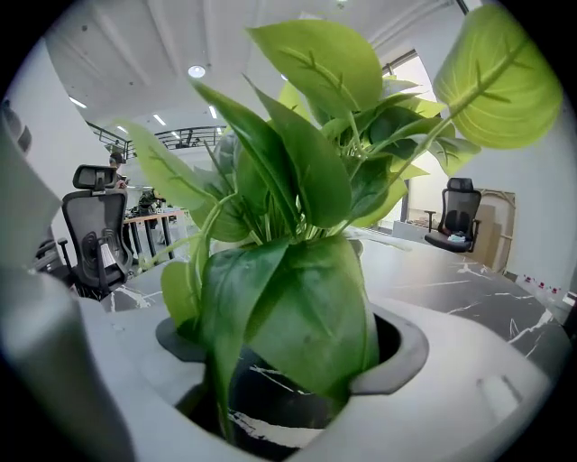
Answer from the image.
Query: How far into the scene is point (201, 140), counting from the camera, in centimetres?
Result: 420 cm.
